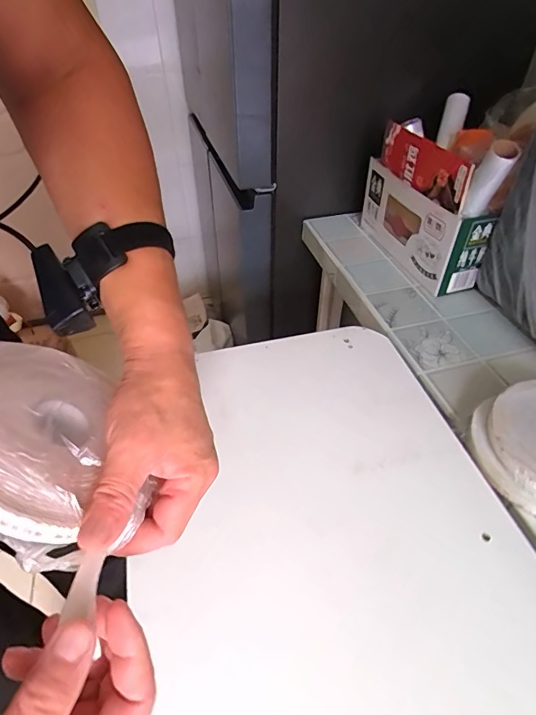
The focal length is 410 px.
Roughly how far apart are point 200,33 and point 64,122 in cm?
78.9

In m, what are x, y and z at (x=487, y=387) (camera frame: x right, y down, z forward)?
(0.296, 0.040, 0.552)

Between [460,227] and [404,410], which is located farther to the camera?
[460,227]

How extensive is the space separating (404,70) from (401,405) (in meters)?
0.693

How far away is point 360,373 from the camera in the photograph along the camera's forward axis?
0.576 m

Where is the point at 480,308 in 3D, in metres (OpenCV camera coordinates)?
(0.359, -0.084, 0.691)

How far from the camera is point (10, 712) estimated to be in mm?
185

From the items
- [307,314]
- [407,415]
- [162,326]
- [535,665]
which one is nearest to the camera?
[162,326]

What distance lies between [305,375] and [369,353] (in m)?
0.101

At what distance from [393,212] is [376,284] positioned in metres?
0.141

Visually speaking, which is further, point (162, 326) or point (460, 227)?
point (460, 227)

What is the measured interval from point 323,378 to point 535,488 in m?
0.274

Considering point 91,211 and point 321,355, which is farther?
point 321,355

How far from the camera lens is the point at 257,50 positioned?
2.205 ft

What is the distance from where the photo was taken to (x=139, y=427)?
0.838ft

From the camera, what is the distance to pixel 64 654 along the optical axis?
0.199m

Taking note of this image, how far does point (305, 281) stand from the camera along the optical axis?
0.997 meters

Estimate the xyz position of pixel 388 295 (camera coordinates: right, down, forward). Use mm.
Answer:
(210, -107, 712)

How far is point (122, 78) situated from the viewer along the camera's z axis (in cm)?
31.8

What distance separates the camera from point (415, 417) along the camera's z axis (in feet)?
1.712

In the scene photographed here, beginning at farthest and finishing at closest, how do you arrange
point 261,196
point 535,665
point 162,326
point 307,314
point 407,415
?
point 307,314, point 261,196, point 407,415, point 535,665, point 162,326

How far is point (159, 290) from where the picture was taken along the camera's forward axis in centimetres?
29.8

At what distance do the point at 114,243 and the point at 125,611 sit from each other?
238 mm
